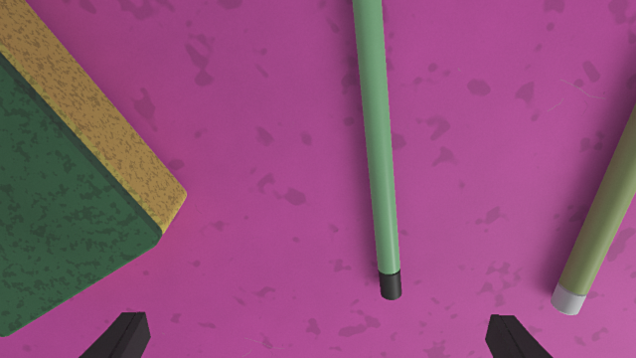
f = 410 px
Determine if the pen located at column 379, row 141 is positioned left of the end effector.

Nope

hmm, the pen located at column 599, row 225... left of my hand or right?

Right

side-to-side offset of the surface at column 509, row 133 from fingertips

6.9 centimetres right

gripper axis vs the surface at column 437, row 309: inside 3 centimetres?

Nope

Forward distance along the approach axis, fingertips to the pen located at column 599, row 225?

Around 4.8 centimetres

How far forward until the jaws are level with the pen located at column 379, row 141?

Around 4.7 centimetres

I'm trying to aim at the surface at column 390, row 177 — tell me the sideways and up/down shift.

2.5 centimetres right, 2.2 centimetres up

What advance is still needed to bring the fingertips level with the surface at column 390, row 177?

Around 4.8 centimetres

